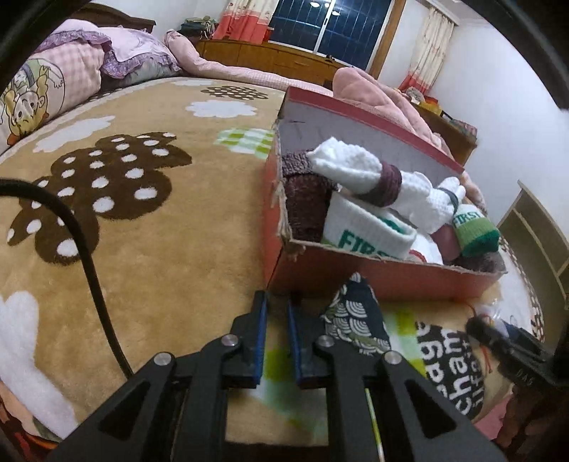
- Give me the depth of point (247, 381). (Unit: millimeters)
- About 64 mm from the camera.
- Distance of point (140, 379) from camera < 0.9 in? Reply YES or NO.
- NO
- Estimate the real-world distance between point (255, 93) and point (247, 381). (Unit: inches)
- Just about 30.1 in.
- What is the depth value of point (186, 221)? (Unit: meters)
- Maybe 0.147 m.
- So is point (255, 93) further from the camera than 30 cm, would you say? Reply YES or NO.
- YES
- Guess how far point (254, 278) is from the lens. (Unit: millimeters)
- Looks like 129 mm.
